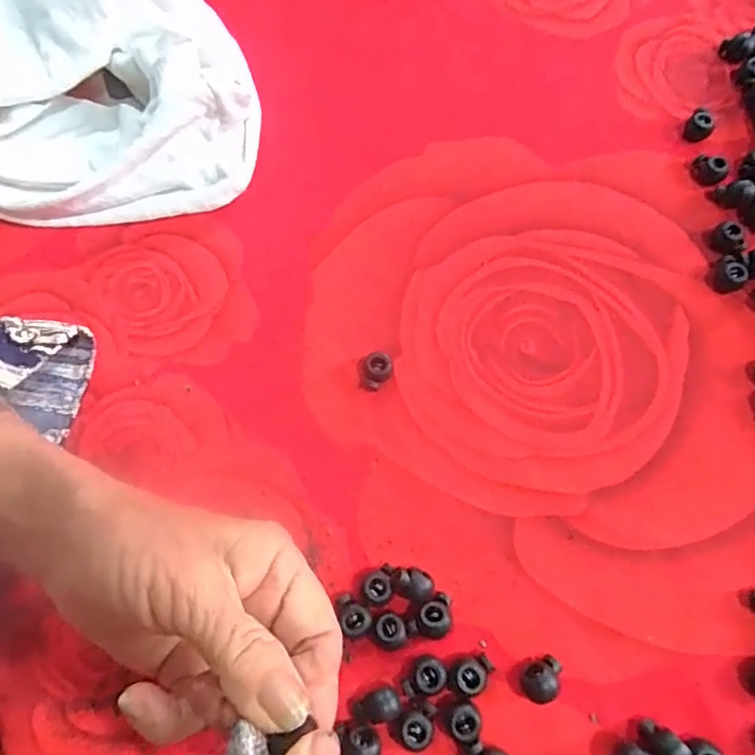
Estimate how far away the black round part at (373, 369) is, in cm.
29.0
